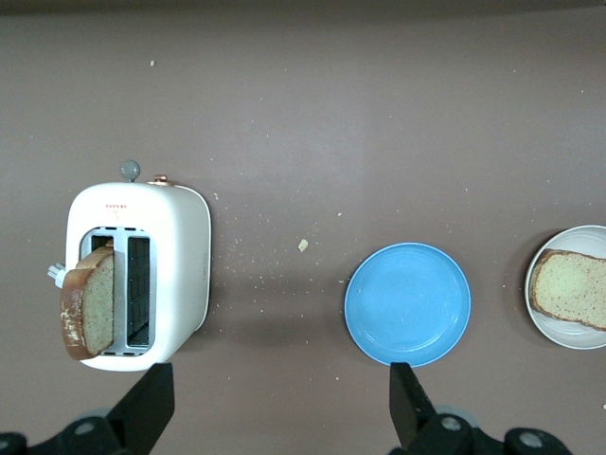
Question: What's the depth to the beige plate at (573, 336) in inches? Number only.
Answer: 23.2

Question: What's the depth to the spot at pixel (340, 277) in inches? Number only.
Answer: 23.0

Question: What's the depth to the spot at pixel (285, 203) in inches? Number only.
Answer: 22.6

